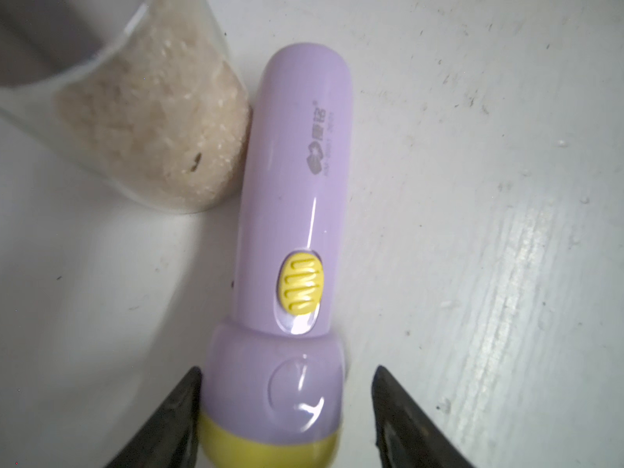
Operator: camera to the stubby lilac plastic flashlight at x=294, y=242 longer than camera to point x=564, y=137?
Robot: nope
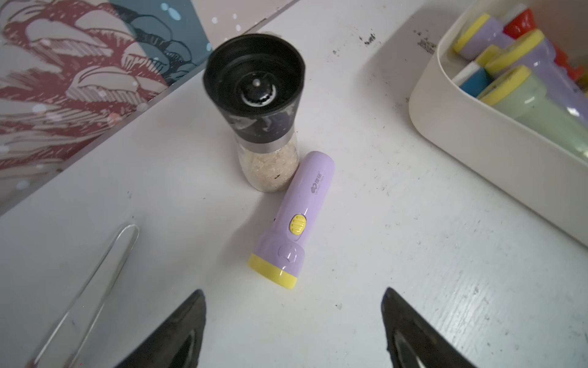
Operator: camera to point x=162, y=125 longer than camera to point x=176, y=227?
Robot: yep
